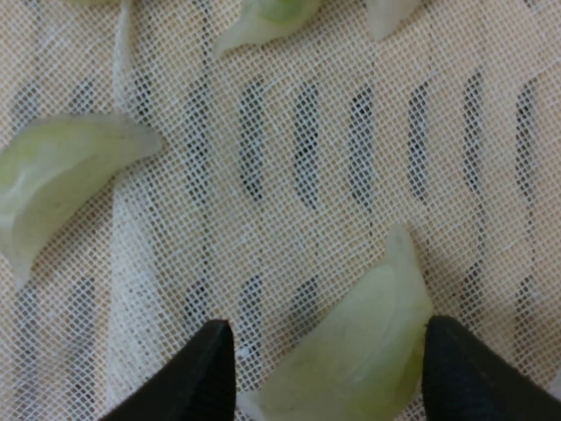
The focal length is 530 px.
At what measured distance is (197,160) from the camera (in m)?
0.132

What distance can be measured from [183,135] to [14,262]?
0.050 metres

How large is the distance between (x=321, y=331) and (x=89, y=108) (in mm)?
78

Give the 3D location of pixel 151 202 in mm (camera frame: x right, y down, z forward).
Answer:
(-32, -2, 132)

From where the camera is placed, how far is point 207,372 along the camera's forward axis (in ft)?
0.298

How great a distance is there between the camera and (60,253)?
0.132 metres

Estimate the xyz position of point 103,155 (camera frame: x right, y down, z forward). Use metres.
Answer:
(-0.041, -0.013, 0.125)

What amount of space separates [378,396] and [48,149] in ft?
0.300

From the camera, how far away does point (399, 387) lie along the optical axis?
0.116 m

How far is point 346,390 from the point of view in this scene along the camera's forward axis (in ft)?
0.387

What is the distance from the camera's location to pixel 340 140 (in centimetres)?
13.2

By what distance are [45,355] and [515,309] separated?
11.9 cm

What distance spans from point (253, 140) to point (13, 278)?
67mm

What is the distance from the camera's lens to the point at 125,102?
0.131 metres

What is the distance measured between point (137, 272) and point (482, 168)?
9.0 centimetres

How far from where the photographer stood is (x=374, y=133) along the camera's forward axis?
0.132m

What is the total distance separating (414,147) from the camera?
0.132m

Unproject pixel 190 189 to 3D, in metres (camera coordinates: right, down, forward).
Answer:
(-0.022, -0.005, 0.132)
